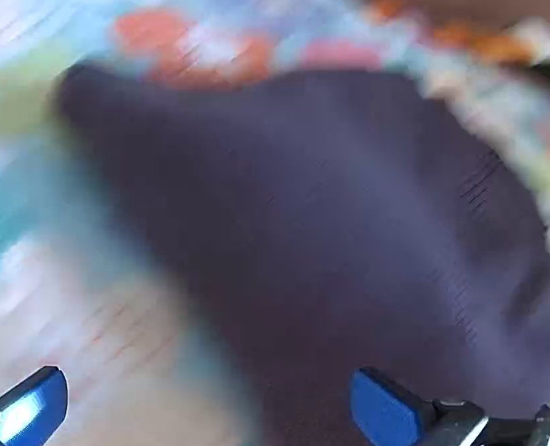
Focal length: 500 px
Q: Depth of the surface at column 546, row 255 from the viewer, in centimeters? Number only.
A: 37.9
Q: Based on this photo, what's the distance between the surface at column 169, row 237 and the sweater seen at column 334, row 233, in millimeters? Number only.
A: 87
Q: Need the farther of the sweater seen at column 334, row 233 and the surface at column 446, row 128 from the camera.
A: surface at column 446, row 128
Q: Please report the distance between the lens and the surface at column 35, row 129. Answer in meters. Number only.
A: 0.301
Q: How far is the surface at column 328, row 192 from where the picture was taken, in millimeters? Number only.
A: 259
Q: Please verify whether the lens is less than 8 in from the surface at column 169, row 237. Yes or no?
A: no
